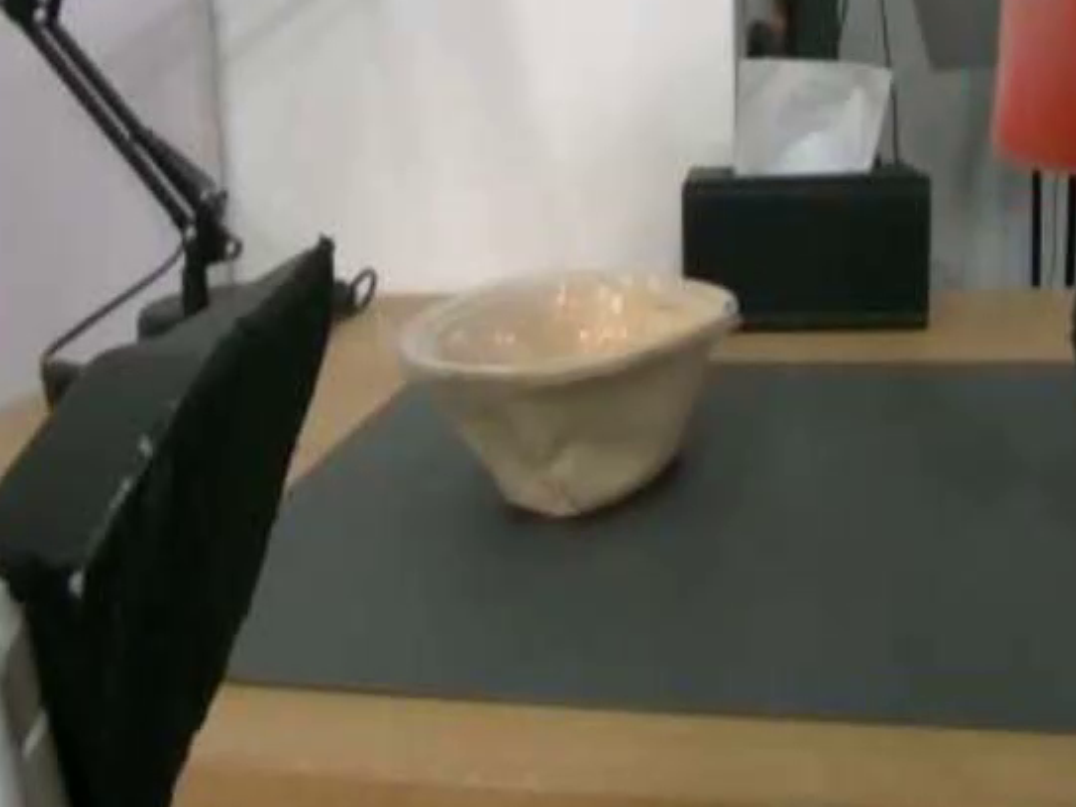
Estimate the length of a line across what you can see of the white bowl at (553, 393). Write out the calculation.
Actual span ≈ 13.1 cm
Edge pixels: (457, 426), (718, 338)
Span in pixels = √((718 - 457)² + (426 - 338)²) = 275 px
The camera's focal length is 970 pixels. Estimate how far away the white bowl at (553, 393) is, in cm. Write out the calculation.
Depth = focal length × actual span / span in pixels = 970 × 13.1 / 275 = 46.2 cm
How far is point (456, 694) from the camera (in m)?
0.355
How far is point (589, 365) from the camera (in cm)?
42.6
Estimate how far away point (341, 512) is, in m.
0.497
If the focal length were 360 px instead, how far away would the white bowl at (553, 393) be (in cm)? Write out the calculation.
Depth = focal length × actual span / span in pixels = 360 × 13.1 / 275 = 17.1 cm
